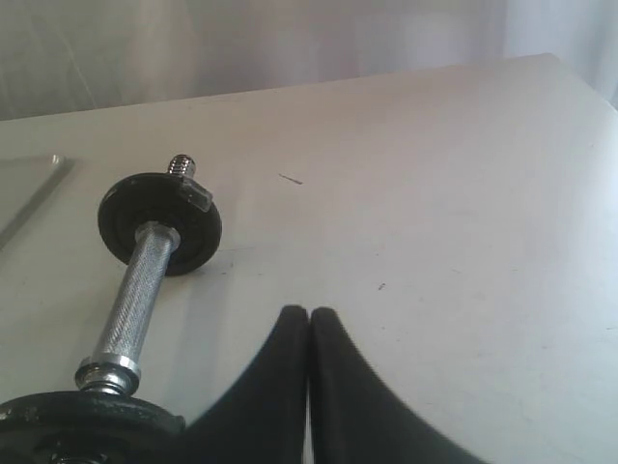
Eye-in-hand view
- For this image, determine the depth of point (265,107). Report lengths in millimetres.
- 677mm
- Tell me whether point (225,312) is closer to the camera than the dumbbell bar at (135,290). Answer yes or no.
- no
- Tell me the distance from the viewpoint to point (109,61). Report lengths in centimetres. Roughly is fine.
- 79cm
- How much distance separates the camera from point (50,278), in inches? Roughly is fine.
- 18in
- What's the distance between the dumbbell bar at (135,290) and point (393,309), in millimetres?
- 185mm
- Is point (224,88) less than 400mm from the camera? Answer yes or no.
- no
